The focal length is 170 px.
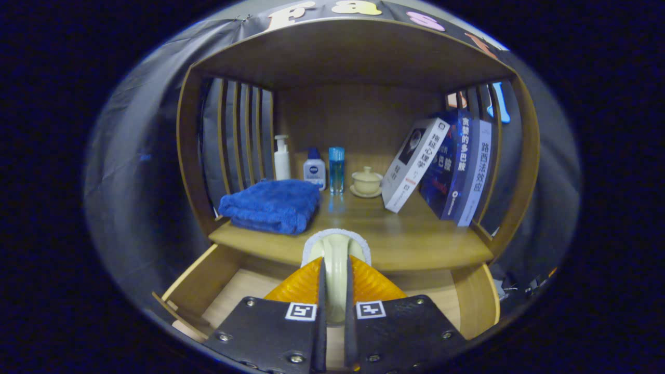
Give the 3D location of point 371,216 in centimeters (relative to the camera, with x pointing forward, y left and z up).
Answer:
(35.5, -7.4, -5.5)

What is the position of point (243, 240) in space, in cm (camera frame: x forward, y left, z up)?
(26.5, 16.9, -9.7)

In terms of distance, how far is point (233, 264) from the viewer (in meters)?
0.30

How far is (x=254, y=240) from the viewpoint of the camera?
0.27 metres

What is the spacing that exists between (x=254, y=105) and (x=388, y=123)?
1.256 feet

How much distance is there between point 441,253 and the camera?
0.23 meters

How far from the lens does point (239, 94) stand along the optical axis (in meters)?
0.28

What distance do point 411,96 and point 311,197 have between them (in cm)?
44.1

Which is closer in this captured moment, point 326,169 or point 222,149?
point 222,149

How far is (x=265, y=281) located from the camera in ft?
0.99

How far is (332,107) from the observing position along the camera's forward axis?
1.465 feet

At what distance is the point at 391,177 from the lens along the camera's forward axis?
0.42 metres

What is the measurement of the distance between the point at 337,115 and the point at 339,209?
0.31 metres

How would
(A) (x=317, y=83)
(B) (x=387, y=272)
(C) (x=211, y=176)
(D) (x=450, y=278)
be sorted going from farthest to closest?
(C) (x=211, y=176) > (A) (x=317, y=83) > (D) (x=450, y=278) > (B) (x=387, y=272)

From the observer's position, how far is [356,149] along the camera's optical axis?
19.43 inches

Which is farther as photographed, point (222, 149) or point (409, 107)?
point (409, 107)

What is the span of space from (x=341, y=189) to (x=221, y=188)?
536 millimetres

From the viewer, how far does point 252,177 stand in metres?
0.41

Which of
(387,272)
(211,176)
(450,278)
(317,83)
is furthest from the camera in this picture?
(211,176)

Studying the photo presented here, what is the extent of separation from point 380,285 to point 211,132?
30.38 inches

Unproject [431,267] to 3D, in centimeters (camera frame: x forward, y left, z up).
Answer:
(20.2, -14.1, -12.5)

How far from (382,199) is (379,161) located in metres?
0.14

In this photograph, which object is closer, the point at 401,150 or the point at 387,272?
the point at 387,272
